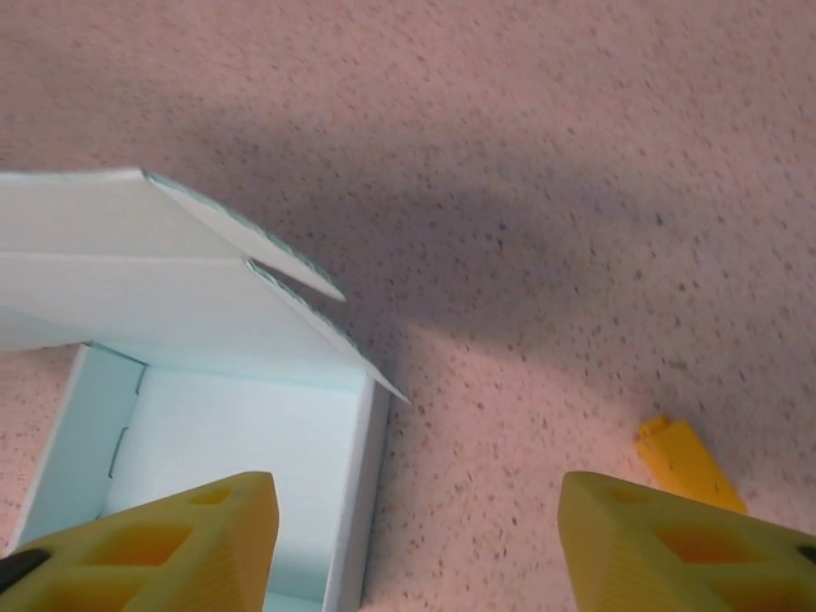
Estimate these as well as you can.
Which way is the box near (x=230, y=434) from the gripper, left or right? Reply in plain English.
Answer:
The lateral correction needed for the box near (x=230, y=434) is to the left.
Along the gripper's pointing direction, how far is the fingertip plane from the box near (x=230, y=434)? Reply in plain English.
Answer:
Only counting the approach direction, the box near (x=230, y=434) is forward of the fingertip plane by 13.6 centimetres.
